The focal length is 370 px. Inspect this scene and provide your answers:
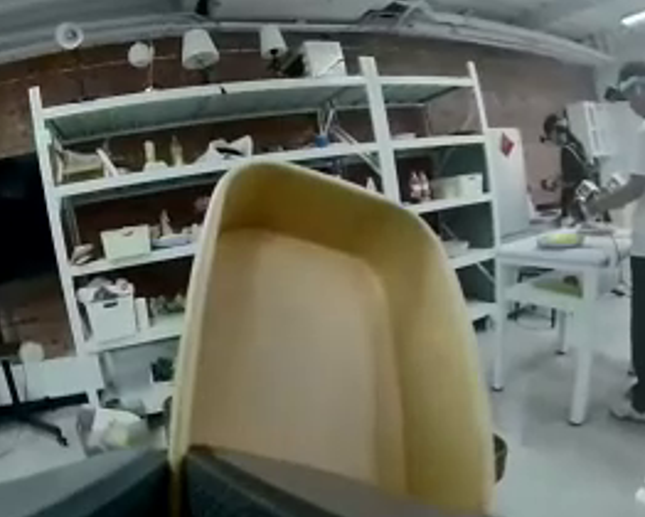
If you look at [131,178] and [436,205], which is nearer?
[131,178]

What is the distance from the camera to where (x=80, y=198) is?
1984 mm

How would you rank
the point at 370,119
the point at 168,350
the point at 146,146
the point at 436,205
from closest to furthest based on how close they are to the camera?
the point at 146,146
the point at 168,350
the point at 436,205
the point at 370,119

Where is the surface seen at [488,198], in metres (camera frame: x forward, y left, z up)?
(2.883, -1.250, 0.436)

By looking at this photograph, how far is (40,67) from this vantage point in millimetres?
1849

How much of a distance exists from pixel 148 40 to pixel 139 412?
250.1cm

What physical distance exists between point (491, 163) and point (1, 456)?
12.556 ft

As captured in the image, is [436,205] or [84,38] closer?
[84,38]

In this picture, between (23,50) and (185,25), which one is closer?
(23,50)

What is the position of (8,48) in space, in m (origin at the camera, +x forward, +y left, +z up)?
(1.671, 1.958, 1.498)

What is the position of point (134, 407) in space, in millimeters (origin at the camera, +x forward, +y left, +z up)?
(1755, 977, -840)

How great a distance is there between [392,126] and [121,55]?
2.234m

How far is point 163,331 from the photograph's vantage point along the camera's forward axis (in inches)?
71.87

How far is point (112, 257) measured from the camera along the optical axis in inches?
63.36

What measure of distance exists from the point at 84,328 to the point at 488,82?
168.41 inches

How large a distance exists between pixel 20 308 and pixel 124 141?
1376mm

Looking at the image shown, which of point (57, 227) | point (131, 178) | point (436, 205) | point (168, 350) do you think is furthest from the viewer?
point (436, 205)

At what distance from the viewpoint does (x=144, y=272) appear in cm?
230.8

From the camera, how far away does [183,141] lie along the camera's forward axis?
236.1cm

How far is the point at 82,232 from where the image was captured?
2044mm

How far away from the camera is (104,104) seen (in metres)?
1.571

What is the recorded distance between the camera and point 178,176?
181.0cm

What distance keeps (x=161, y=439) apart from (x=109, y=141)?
1.922 metres
